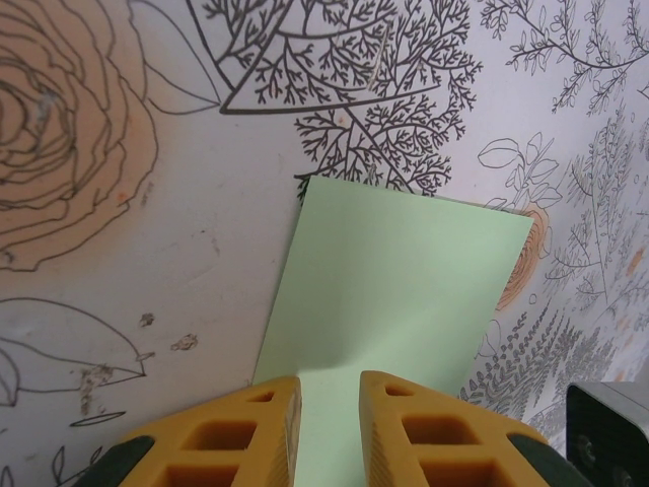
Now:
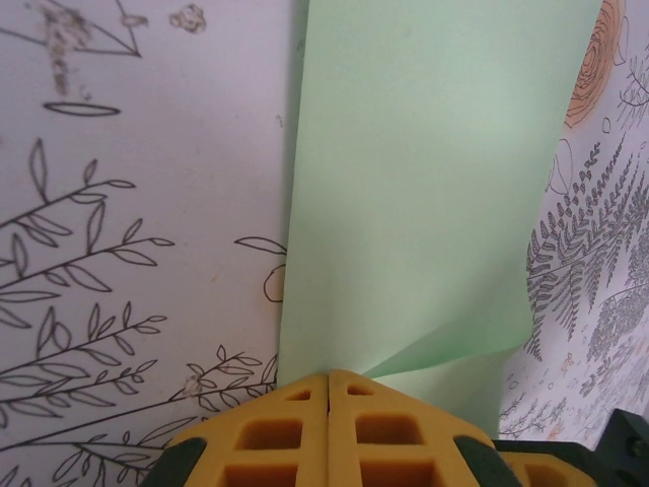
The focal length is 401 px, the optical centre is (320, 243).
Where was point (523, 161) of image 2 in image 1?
[454, 347]
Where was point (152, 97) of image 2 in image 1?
[150, 396]
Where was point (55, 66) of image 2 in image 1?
[82, 399]
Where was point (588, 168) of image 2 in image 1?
[516, 332]
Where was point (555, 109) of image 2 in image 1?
[484, 305]
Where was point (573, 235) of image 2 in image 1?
[501, 380]
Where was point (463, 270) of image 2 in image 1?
hidden
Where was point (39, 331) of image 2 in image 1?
out of view
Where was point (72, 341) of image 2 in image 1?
out of view
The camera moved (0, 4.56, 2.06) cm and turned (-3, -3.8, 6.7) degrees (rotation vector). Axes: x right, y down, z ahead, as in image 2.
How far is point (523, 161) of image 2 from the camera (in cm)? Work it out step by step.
In image 1: (454, 347)
Lens distortion: small
Corrected for the turn = (454, 347) rotated by (3, 3.8, -6.7) degrees = (493, 309)
Shift in y = 309 - 161 = 148 px
Pixels from centre = 309 - 243 = 66 px
Depth = (focal length · move down - pixels from centre · move ahead) / shift = (401 · 4.56 - 66 · 2.06) / 148 = (1828.56 - 135.96) / 148 = 1692.6 / 148 = 11.4 cm
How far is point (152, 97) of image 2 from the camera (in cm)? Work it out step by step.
In image 1: (150, 396)
Lens distortion: small
Corrected for the turn = (150, 396) rotated by (3, 3.8, -6.7) degrees = (200, 385)
Shift in y = 385 - 97 = 288 px
Pixels from centre = 385 - 243 = 142 px
Depth = (focal length · move down - pixels from centre · move ahead) / shift = (401 · 4.56 - 142 · 2.06) / 288 = (1828.56 - 292.52) / 288 = 1536.04 / 288 = 5.3 cm
